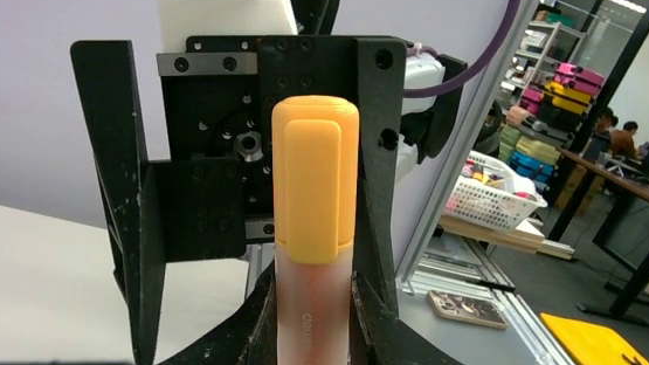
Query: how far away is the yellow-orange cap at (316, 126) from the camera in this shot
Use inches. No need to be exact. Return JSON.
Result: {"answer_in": 5}
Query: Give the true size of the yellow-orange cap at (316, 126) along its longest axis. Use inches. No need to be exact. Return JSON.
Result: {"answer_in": 2}
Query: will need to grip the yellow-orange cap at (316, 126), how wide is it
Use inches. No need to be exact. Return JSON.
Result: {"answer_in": 1}
